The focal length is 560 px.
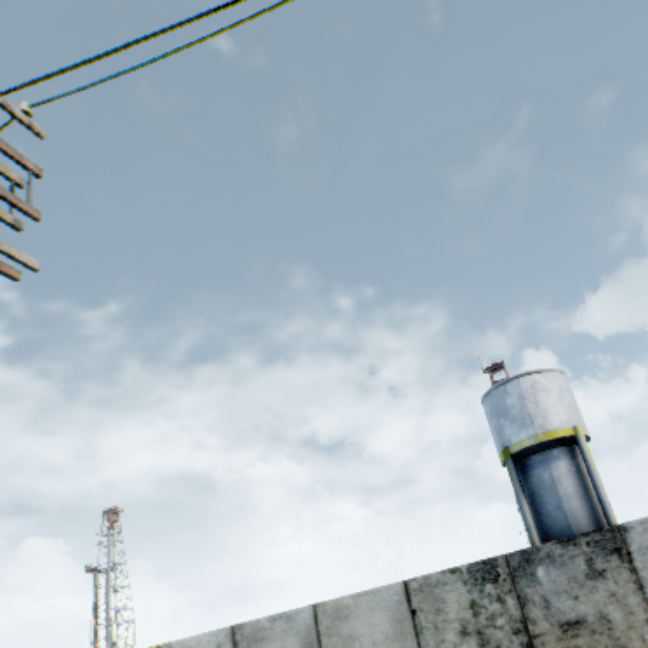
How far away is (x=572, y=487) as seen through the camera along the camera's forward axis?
847 inches

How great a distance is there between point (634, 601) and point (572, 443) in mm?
19283

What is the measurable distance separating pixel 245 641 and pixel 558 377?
68.5 feet

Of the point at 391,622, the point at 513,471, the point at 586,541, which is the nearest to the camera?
the point at 586,541

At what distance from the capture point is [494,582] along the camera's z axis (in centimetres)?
571

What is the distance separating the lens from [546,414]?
22841 mm

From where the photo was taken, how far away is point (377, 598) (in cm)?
621

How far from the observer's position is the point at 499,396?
24327 mm

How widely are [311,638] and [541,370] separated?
2025cm

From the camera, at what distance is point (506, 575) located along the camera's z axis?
5680 millimetres

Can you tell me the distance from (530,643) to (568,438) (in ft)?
62.6

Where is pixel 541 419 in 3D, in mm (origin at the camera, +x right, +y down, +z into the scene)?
(9435, 4210, 22788)

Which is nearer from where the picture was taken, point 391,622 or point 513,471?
point 391,622

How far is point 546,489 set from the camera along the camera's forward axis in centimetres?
2191

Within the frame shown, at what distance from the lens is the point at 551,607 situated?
5348 mm

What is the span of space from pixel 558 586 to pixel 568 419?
1922 cm

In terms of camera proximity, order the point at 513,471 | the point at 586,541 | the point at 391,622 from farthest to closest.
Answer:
the point at 513,471, the point at 391,622, the point at 586,541

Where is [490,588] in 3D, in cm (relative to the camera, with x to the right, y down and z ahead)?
(187, 296, 570)

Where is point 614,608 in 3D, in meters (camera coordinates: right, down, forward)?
(2.98, 2.93, 5.09)

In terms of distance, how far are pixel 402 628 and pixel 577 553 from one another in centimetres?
216

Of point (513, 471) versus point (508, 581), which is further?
point (513, 471)

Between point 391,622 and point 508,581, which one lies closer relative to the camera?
point 508,581

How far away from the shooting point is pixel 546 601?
5393 millimetres
